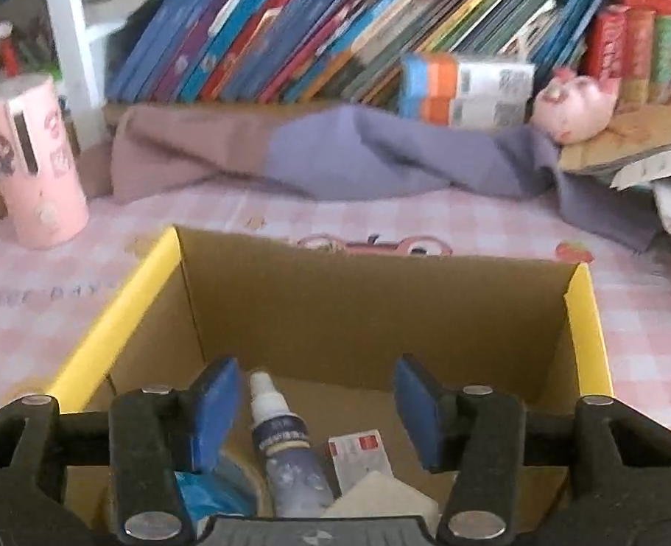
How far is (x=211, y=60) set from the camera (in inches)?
25.97

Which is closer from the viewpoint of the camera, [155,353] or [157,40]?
[155,353]

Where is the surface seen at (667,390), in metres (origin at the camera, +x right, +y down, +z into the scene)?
(0.240, 0.088, 0.340)

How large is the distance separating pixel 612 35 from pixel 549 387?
1.544 feet

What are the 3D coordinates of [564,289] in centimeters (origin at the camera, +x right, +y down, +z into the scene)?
(12.4, 1.0, 28.1)

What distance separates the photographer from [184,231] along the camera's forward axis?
0.311m

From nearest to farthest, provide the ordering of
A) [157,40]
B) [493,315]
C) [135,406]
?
1. [135,406]
2. [493,315]
3. [157,40]

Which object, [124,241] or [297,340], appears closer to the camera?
[297,340]

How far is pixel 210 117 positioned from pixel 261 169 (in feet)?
0.316

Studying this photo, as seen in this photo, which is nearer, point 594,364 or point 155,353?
point 594,364

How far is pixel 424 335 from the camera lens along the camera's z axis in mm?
320

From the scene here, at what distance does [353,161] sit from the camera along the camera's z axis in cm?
55.3

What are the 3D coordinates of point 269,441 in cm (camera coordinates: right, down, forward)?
(-3.5, 9.2, 28.8)

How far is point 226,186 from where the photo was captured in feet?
1.936

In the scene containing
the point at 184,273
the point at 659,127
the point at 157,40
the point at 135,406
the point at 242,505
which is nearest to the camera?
the point at 135,406

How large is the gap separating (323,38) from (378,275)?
16.95 inches

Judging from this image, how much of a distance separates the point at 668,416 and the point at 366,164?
374 millimetres

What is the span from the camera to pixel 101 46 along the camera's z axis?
2.096 feet

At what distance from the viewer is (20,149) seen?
0.437 meters

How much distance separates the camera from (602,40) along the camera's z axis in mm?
550

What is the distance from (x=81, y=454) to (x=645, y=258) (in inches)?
19.93

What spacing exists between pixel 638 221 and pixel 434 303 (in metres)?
0.319

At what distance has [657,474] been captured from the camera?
6.2 cm
